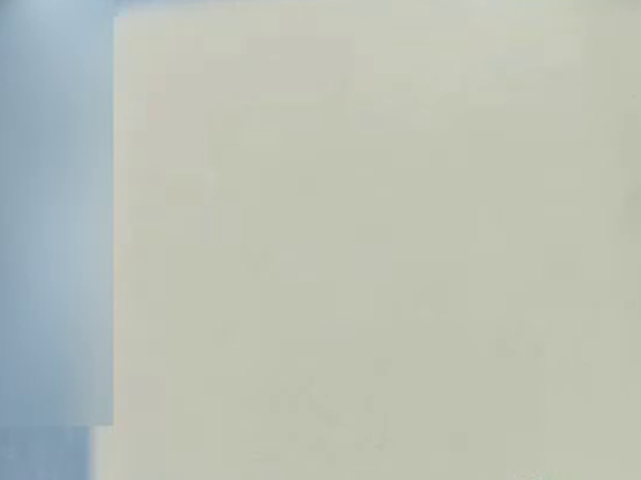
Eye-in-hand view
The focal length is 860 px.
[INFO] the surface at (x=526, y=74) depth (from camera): 51.5 cm.
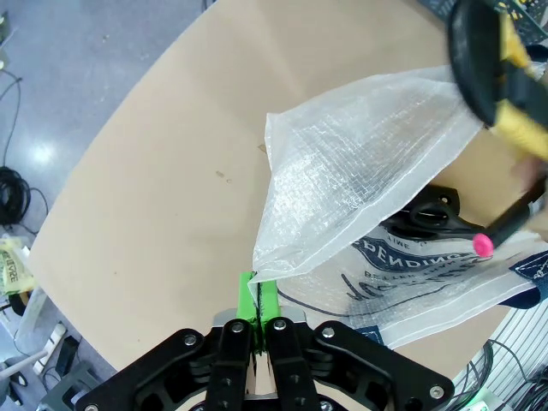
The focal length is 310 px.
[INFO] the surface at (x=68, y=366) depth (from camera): 130.4 cm.
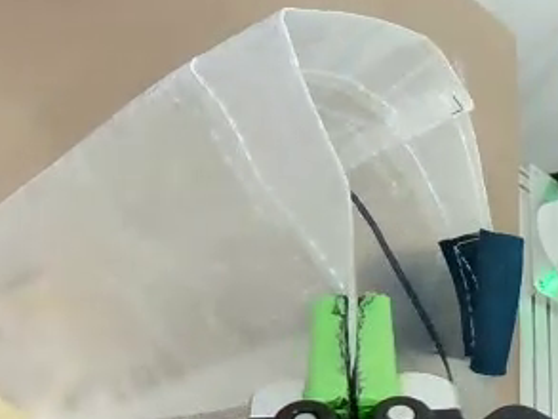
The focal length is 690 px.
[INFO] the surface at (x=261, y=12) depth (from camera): 60.5 cm.
